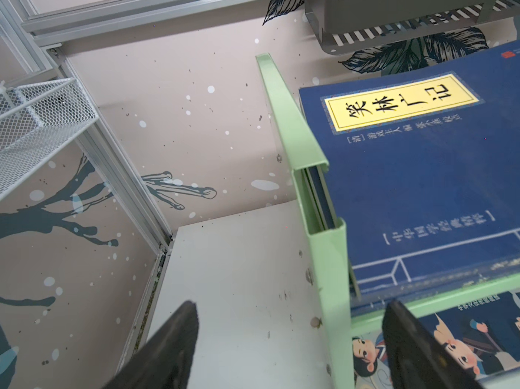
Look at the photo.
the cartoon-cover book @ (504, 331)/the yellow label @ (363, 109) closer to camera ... the yellow label
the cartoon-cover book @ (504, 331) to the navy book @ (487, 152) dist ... 178 mm
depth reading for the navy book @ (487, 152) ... 132 mm
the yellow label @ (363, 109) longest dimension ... 92 mm
